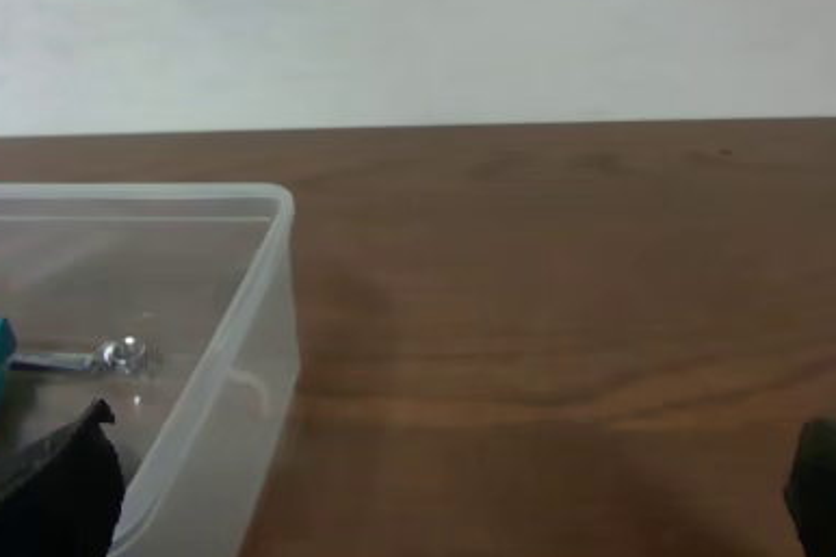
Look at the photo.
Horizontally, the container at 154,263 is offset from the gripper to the left.
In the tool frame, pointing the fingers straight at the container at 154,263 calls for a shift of 14.0cm to the left and 8.5cm down.
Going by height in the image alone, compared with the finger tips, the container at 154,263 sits higher.
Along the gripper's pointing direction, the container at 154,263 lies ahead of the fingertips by 22.0cm.
